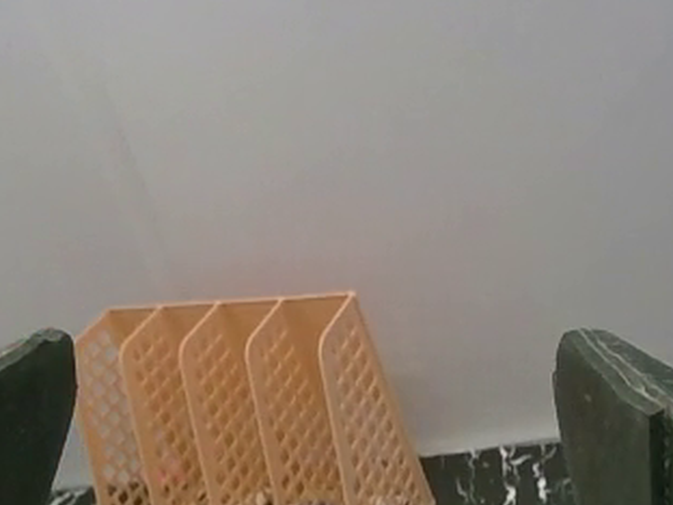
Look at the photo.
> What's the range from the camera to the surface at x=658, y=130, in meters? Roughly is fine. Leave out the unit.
0.77
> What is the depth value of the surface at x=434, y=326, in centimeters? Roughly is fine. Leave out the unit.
93
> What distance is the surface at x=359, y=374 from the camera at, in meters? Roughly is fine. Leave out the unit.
0.80
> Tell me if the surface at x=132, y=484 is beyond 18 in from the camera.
yes
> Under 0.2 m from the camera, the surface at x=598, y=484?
yes
